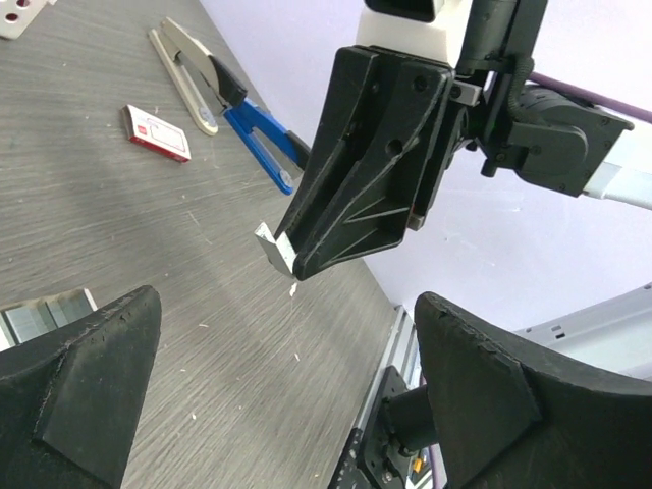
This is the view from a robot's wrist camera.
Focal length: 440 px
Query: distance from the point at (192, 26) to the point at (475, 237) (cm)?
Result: roughly 56.8 cm
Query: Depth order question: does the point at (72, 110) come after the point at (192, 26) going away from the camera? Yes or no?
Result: no
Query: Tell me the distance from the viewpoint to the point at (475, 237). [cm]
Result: roughly 74.7 cm
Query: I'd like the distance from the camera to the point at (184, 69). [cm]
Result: roughly 53.2 cm
